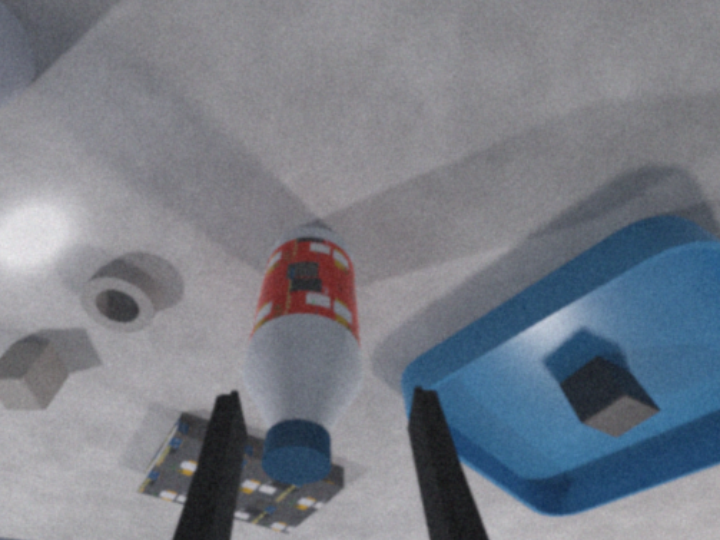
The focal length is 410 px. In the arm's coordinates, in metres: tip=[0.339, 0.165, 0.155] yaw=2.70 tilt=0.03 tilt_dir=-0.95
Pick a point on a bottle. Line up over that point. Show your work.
Bottle: pixel (304, 351)
Where the gripper would land: (329, 159)
Offset right in the picture ≈ -0.011 m
Offset up in the picture ≈ -0.052 m
Picture right, in the arm's axes = (cos(yaw), sin(yaw)) = (cos(2.70), sin(2.70)) = (-0.904, 0.427)
Picture up, in the arm's axes = (-sin(yaw), cos(yaw)) = (-0.427, -0.904)
Move = offset right × picture right + offset up × picture up = -0.011 × (-0.904, 0.427) + (-0.052) × (-0.427, -0.904) = (0.032, 0.042) m
Goal = tip + move = (0.339, 0.165) + (0.032, 0.042) = (0.371, 0.207) m
Length of the move = √(0.032² + 0.042²) = 0.053 m
Lined up already (within 0.02 m)? 0.053 ≥ 0.02, so no
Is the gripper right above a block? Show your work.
Block: pixel (27, 375)
Where the gripper would land: (329, 159)
Offset right in the picture ≈ -0.241 m
Offset up in the picture ≈ -0.158 m
Picture right, in the arm's axes = (cos(yaw), sin(yaw)) = (cos(2.70), sin(2.70)) = (-0.904, 0.427)
Picture up, in the arm's axes = (-sin(yaw), cos(yaw)) = (-0.427, -0.904)
Move = offset right × picture right + offset up × picture up = -0.241 × (-0.904, 0.427) + (-0.158) × (-0.427, -0.904) = (0.285, 0.040) m
Goal = tip + move = (0.339, 0.165) + (0.285, 0.040) = (0.624, 0.205) m
Length of the move = √(0.285² + 0.040²) = 0.288 m
Lined up (within 0.02 m)? 0.288 ≥ 0.02, so no
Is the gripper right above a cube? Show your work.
Cube: pixel (607, 397)
Where the gripper would land: (329, 159)
Offset right in the picture ≈ 0.223 m
Offset up in the picture ≈ -0.182 m
Picture right, in the arm's axes = (cos(yaw), sin(yaw)) = (cos(2.70), sin(2.70)) = (-0.904, 0.427)
Picture up, in the arm's axes = (-sin(yaw), cos(yaw)) = (-0.427, -0.904)
Move = offset right × picture right + offset up × picture up = 0.223 × (-0.904, 0.427) + (-0.182) × (-0.427, -0.904) = (-0.124, 0.260) m
Goal = tip + move = (0.339, 0.165) + (-0.124, 0.260) = (0.215, 0.425) m
Length of the move = √((-0.124)² + 0.260²) = 0.288 m
Lined up (within 0.02 m)? 0.288 ≥ 0.02, so no
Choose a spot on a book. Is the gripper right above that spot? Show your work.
Book: pixel (255, 486)
Where the gripper would land: (329, 159)
Offset right in the picture ≈ -0.083 m
Offset up in the picture ≈ -0.350 m
Picture right, in the arm's axes = (cos(yaw), sin(yaw)) = (cos(2.70), sin(2.70)) = (-0.904, 0.427)
Picture up, in the arm's axes = (-sin(yaw), cos(yaw)) = (-0.427, -0.904)
Move = offset right × picture right + offset up × picture up = -0.083 × (-0.904, 0.427) + (-0.350) × (-0.427, -0.904) = (0.224, 0.281) m
Goal = tip + move = (0.339, 0.165) + (0.224, 0.281) = (0.563, 0.446) m
Length of the move = √(0.224² + 0.281²) = 0.359 m
Lined up (within 0.02 m)? 0.359 ≥ 0.02, so no
